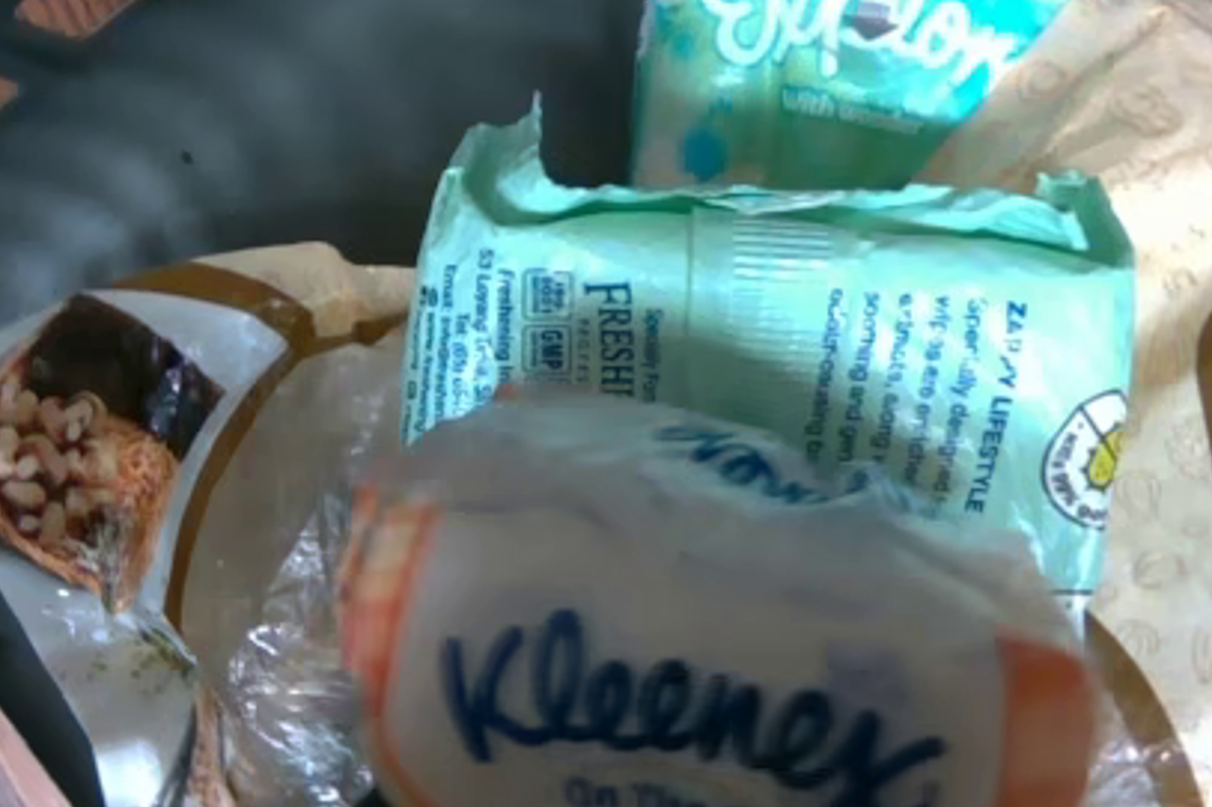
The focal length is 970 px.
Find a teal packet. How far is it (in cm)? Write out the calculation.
Position in the image: (885, 323)
Opposite edges: (419, 283), (1124, 402)
Apparent size = sqrt((1124 - 419)**2 + (402 - 283)**2) = 715 px
Real size ~ 6.3 cm
Distance = focal length * real size / apparent size = 970 * 6.3 / 715 = 8.5 cm
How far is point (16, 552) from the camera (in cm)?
13.3
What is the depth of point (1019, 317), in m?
0.083
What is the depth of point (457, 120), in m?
0.145
